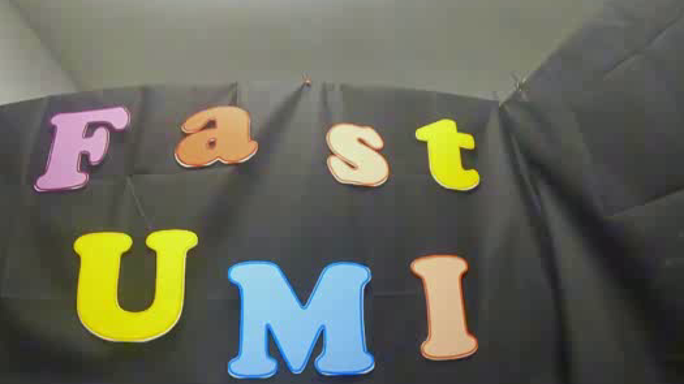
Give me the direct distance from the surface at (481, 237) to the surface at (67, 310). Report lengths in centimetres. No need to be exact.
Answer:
110 centimetres
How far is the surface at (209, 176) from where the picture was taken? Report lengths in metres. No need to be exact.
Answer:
1.10 metres
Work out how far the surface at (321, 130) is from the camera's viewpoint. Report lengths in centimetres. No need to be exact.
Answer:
126 centimetres
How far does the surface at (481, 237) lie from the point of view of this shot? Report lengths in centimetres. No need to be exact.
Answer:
116 centimetres
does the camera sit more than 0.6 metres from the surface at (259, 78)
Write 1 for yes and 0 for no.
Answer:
1
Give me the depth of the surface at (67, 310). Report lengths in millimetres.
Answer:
807 millimetres
